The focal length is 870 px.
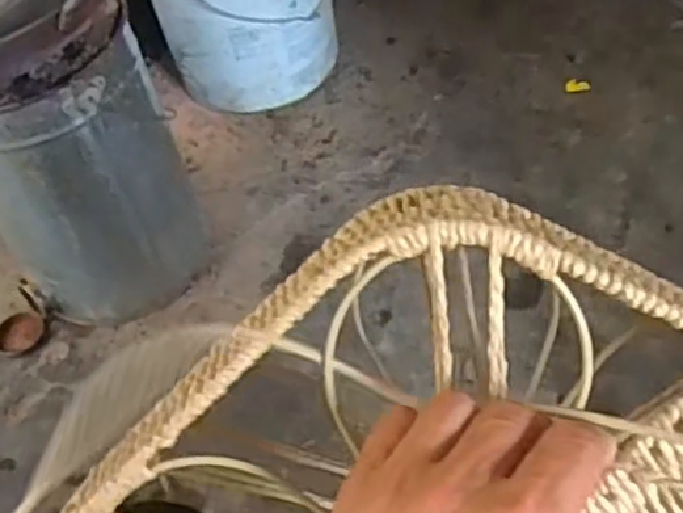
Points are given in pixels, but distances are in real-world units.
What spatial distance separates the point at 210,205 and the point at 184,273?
0.133 m

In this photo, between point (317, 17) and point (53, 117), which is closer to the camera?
point (53, 117)

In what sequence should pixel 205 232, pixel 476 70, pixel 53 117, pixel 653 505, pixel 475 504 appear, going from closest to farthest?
pixel 475 504
pixel 653 505
pixel 53 117
pixel 205 232
pixel 476 70

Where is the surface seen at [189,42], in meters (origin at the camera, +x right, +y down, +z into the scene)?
(-0.226, -0.318, 1.277)

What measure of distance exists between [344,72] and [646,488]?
42.51 inches

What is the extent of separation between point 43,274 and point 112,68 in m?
0.319

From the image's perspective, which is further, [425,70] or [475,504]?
[425,70]

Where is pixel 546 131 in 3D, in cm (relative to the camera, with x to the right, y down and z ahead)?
(28.9, -17.6, 123.0)

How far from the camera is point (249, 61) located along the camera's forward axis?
1.270 m

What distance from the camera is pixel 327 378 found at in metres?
0.372

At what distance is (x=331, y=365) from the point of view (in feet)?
1.221

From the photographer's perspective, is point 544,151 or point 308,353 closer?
point 308,353

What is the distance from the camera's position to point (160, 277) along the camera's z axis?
1.119 meters

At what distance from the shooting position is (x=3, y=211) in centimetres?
100.0

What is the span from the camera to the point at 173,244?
112.1 centimetres

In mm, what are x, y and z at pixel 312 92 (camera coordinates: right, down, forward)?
(-45, -258, 1359)

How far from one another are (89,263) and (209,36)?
1.260 feet

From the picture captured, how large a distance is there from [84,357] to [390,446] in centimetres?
85.1

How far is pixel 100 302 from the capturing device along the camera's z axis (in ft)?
3.688

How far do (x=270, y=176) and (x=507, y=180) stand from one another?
33.6 cm

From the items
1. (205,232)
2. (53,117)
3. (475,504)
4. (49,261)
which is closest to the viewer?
(475,504)

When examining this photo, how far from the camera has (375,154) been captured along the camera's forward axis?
4.129ft

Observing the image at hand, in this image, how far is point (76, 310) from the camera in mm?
1135
